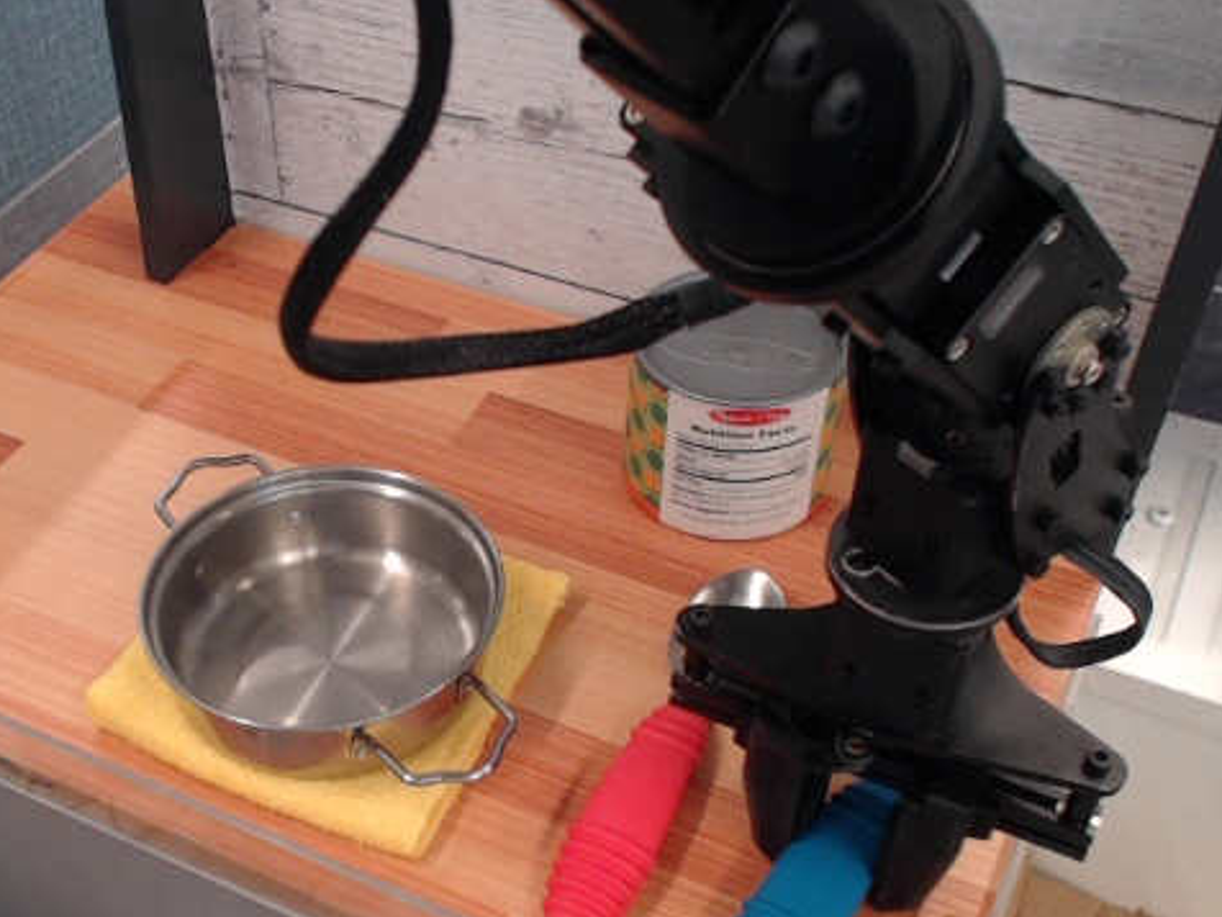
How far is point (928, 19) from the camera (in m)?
0.21
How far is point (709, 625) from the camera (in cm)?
37.5
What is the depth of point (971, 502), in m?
0.29
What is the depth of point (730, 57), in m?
0.18
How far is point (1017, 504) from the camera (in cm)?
28.6
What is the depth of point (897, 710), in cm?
34.6
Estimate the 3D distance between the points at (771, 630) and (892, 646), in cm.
4.4
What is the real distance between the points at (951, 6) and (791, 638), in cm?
18.5
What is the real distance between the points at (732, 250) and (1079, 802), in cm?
19.3
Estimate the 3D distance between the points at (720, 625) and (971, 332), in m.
0.14
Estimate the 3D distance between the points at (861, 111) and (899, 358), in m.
0.06
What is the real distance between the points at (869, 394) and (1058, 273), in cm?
6.4
